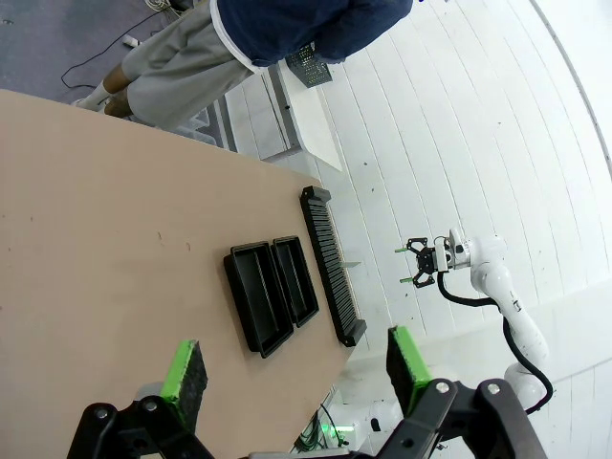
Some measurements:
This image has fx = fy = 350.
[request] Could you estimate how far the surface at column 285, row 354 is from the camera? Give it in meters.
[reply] 0.66 m
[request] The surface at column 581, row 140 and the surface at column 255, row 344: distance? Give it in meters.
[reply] 2.16 m
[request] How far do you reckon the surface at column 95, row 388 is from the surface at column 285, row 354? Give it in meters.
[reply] 0.43 m
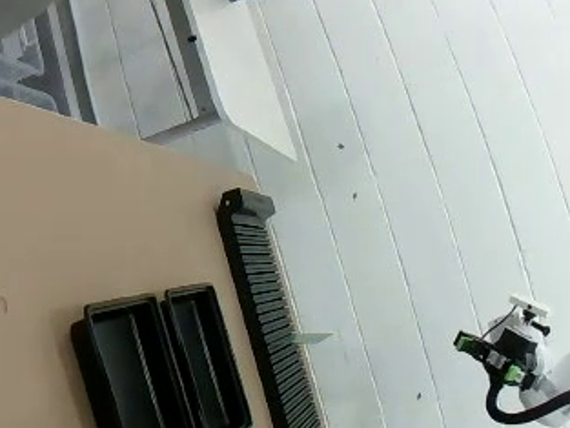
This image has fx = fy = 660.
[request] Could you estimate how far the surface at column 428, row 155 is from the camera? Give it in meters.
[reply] 2.05 m
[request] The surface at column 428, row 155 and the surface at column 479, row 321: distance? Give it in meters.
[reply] 0.54 m
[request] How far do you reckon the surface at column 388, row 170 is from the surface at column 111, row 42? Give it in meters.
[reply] 1.21 m
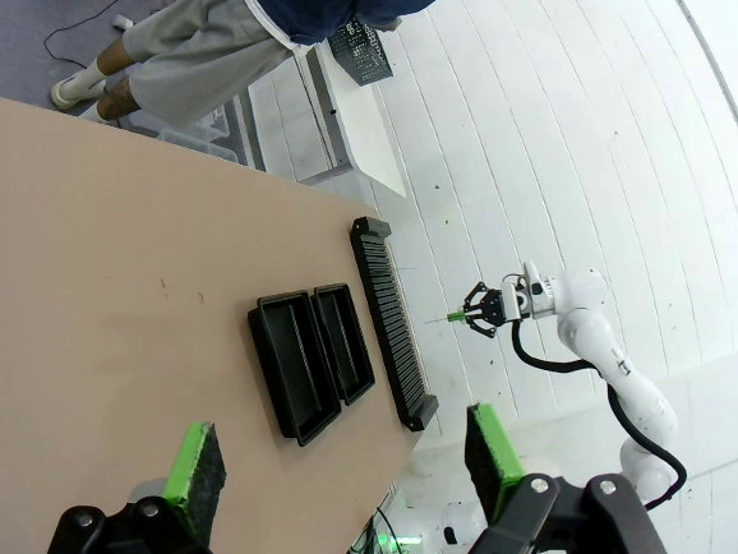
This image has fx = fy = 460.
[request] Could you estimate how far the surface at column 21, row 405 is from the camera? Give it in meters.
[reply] 0.25 m
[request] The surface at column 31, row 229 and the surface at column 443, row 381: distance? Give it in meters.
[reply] 1.99 m
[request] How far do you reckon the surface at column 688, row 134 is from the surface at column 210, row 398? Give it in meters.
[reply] 2.17 m
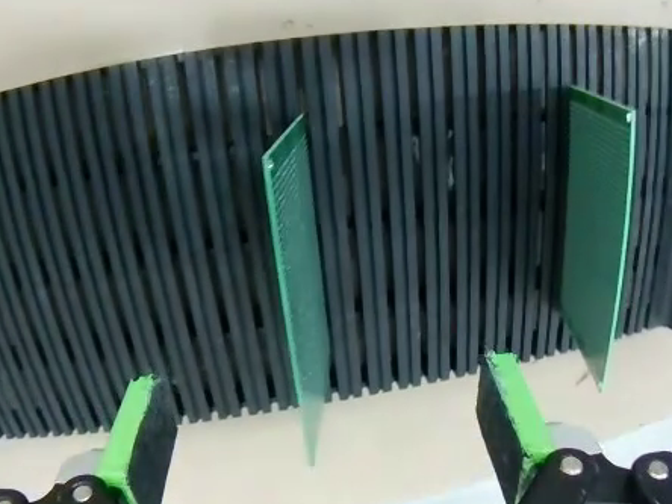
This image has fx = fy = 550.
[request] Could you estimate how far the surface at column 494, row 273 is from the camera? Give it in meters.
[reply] 0.26 m
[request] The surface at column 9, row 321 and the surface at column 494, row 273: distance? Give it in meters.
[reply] 0.24 m
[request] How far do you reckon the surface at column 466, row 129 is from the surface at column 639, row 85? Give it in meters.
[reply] 0.10 m
